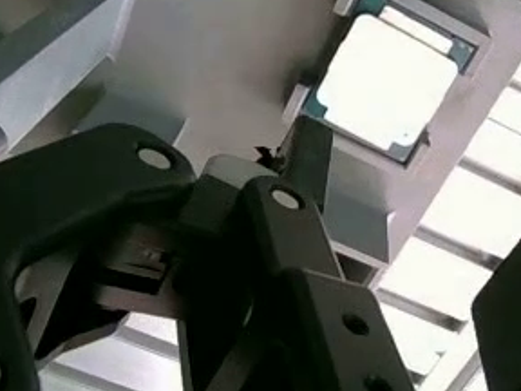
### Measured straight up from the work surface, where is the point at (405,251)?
It's 0.0 in up.

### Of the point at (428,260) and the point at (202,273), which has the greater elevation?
It's the point at (202,273).

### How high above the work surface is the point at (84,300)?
It's 7.8 in up.

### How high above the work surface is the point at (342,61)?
It's 0.9 in up.

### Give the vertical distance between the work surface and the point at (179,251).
Its height is 7.6 in.

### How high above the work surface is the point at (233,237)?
It's 7.5 in up.

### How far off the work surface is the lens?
It's 11.1 in up.

